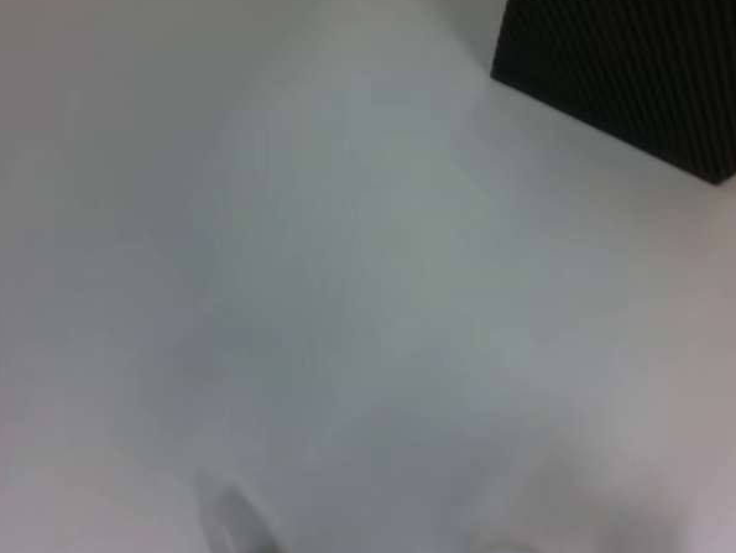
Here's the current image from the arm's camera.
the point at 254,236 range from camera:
8.6 in
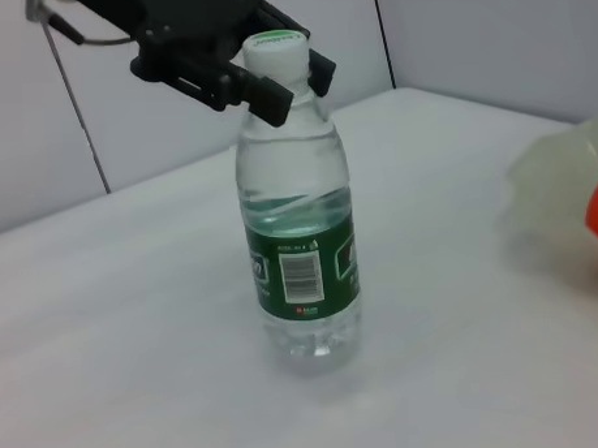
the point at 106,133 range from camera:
36.4 in
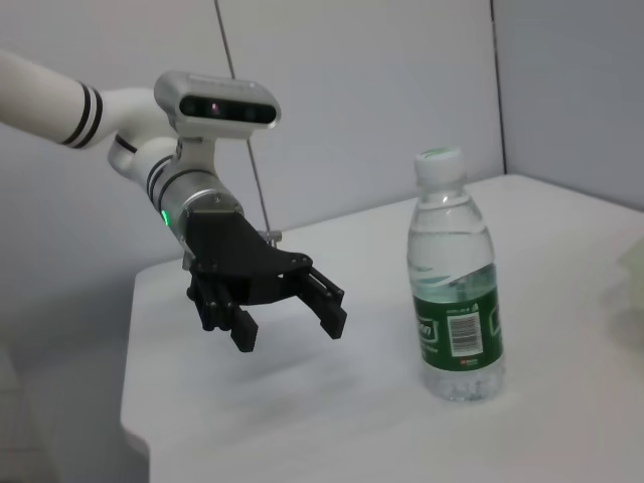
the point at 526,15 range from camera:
33.6 in
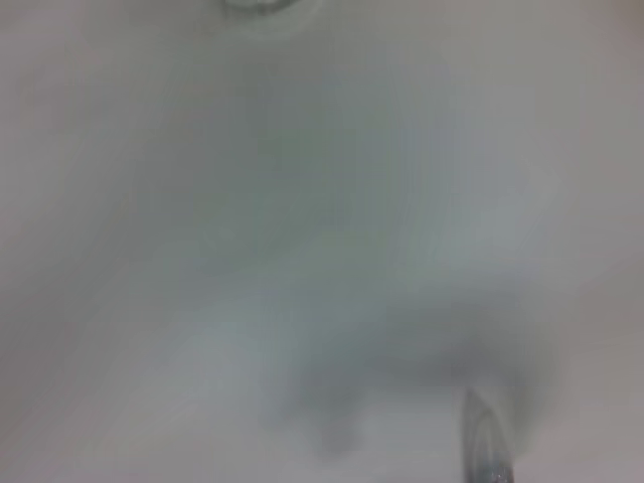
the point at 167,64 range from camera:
10.5 in
